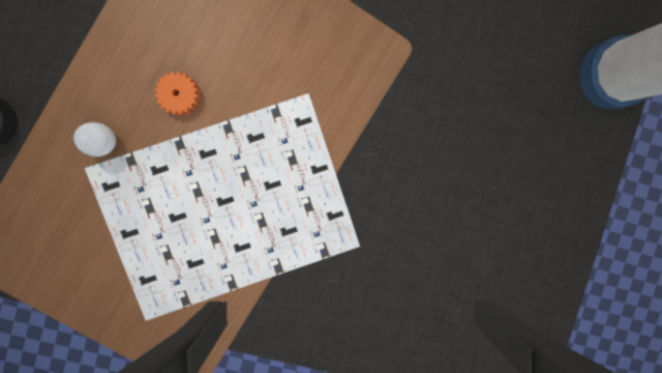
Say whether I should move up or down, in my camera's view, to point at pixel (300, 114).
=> up
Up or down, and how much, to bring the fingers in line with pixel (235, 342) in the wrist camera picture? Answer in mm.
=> 178 down
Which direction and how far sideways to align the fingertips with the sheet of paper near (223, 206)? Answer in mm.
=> 142 left
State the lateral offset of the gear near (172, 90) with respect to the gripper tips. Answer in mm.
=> 196 left
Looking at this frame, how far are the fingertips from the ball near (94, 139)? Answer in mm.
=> 378
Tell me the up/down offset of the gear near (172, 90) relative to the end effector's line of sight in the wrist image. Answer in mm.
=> 148 up
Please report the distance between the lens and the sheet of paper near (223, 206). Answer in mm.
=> 405
